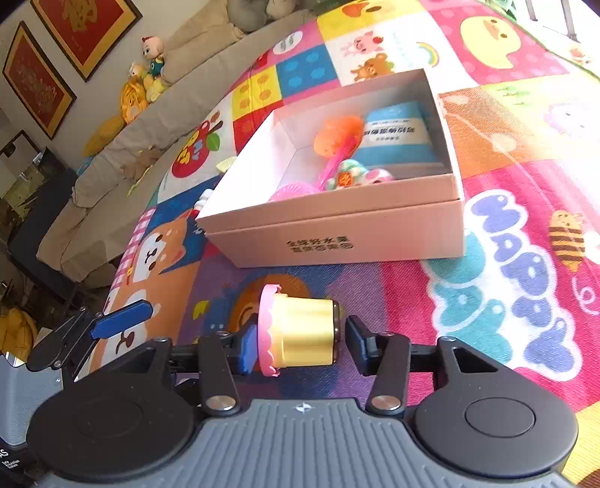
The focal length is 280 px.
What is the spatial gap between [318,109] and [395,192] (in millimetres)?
217

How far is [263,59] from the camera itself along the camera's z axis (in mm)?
464

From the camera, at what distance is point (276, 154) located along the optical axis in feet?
1.062

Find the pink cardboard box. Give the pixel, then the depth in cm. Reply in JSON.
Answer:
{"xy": [338, 240], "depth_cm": 19.0}

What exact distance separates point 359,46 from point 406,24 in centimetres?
9.9

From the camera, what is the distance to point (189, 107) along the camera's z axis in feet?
3.824

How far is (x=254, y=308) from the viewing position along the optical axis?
0.748 feet

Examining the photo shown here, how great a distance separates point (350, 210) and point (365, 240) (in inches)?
0.97

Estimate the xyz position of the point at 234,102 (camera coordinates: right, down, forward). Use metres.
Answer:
(-0.131, -0.284, 0.458)

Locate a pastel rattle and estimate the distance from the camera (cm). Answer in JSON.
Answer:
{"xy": [349, 176], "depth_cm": 20.9}

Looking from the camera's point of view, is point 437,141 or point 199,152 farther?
point 199,152

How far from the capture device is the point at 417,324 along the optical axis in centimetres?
15.7

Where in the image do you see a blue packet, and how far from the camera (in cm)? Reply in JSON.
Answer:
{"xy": [398, 131], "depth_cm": 21.3}

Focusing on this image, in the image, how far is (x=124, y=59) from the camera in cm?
111.7

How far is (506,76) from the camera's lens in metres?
0.273

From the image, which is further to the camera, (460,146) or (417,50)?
(417,50)

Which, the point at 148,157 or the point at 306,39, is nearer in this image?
the point at 306,39

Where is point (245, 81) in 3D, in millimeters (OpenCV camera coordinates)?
(-116, -338, 463)

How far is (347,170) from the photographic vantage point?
0.213 metres

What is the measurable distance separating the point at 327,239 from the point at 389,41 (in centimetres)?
39.2
